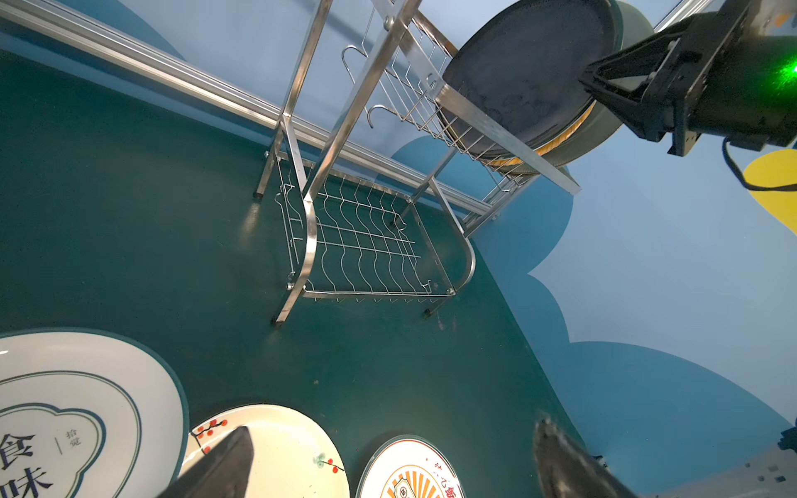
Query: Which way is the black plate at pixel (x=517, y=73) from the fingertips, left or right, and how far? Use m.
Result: Right: 0.160 m.
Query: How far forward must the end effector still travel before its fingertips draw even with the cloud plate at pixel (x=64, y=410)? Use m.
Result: Approx. 0.097 m.
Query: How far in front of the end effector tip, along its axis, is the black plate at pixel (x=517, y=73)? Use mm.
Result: Approx. 351 mm.
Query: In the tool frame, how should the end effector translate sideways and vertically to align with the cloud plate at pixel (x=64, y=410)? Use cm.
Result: Left: 26.3 cm and down: 10.2 cm.
